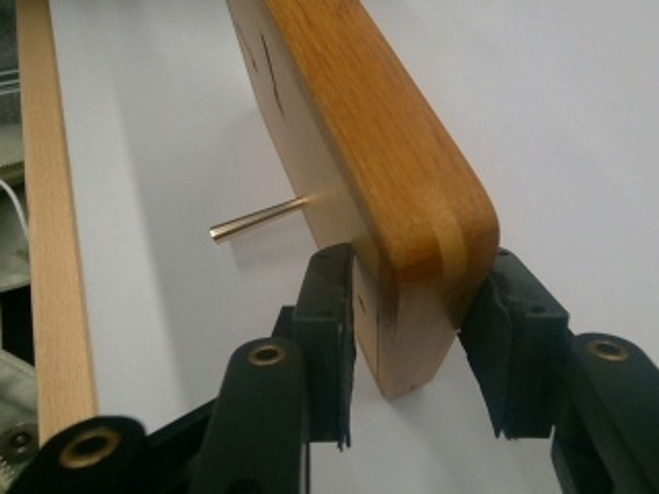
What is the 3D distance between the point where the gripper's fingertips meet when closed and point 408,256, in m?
0.044

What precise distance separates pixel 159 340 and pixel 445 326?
0.131 meters

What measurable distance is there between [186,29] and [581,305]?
10.48 inches

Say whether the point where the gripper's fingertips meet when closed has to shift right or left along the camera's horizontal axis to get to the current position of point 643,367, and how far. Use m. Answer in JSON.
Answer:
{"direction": "right", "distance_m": 0.026}

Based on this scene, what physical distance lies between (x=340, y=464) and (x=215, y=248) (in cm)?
10.4

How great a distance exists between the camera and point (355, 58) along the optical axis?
0.083 meters

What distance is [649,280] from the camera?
195mm

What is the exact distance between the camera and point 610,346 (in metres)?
0.065

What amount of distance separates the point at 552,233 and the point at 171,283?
176mm

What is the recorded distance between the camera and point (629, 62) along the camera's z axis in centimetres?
26.7

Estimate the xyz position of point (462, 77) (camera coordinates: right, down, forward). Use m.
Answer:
(0.079, -0.101, 0.259)

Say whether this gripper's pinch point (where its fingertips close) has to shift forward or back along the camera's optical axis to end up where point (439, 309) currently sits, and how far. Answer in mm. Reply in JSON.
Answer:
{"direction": "back", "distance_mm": 27}

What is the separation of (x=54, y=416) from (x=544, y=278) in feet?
0.698

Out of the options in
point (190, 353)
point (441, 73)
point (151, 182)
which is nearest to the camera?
point (190, 353)

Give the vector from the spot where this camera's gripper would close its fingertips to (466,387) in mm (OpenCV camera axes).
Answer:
(36, 50, 63)

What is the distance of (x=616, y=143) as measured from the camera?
23.5cm

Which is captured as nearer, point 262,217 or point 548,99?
point 262,217

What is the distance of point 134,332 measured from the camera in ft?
0.614

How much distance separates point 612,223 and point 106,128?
260 mm

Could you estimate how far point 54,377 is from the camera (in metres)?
0.192

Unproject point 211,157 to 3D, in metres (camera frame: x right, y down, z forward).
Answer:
(-0.058, -0.045, 0.229)

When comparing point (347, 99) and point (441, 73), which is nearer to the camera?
point (347, 99)

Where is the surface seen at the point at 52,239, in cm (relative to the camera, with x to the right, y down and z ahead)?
(-12.7, -0.3, 21.8)

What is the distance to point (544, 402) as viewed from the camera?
0.073 meters

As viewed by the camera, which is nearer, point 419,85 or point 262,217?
point 262,217

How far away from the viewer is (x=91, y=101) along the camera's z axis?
0.812 ft

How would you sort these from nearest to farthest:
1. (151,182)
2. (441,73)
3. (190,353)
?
(190,353) < (151,182) < (441,73)
